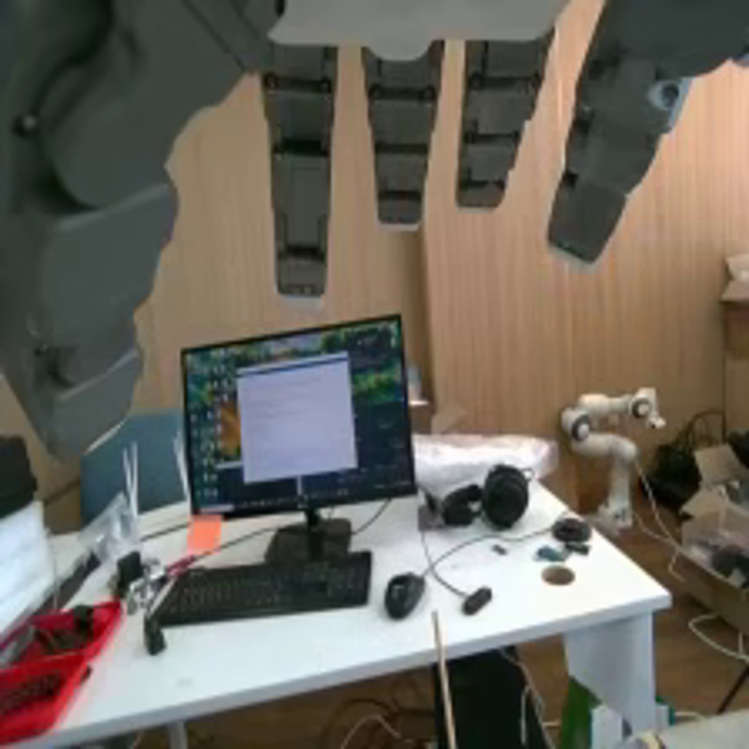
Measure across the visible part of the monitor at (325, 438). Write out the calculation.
Real size ≈ 52.6 cm
Opposite edges: (190, 449), (410, 432)
Size in the image = sqrt((410 - 190)^2 + (449 - 432)^2) = 221 px
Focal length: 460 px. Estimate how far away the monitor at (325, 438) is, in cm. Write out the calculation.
Depth = focal length * real size / size in the image = 460 * 52.6 / 221 = 109.5 cm
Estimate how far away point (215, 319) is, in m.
2.78
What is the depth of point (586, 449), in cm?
255.5
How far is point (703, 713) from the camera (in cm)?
151.2
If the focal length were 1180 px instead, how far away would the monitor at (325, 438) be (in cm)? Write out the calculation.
Depth = focal length * real size / size in the image = 1180 * 52.6 / 221 = 280.9 cm
